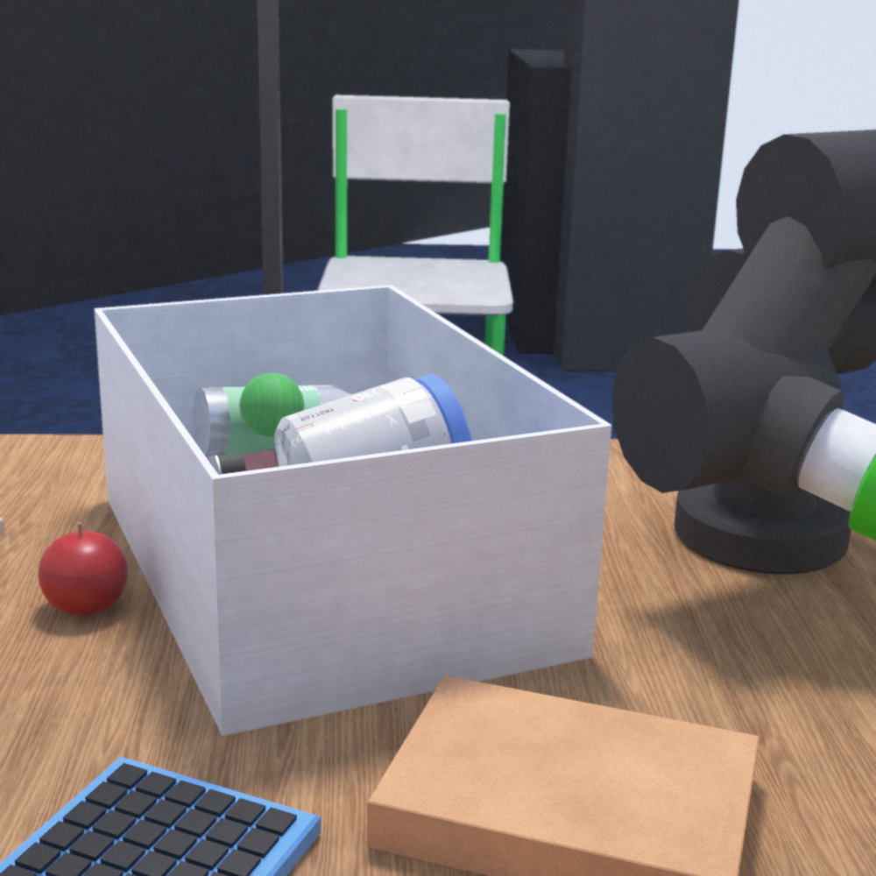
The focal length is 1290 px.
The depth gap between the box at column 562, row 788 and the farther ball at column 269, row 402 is 20.7 cm.
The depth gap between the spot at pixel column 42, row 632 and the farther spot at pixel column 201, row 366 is 20.1 cm.
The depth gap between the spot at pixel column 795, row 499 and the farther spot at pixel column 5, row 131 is 310.3 cm.
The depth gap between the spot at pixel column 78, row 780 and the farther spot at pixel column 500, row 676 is 11.8 cm.
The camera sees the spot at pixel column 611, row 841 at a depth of 65.5 cm.
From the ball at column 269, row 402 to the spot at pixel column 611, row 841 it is 39.6 cm.
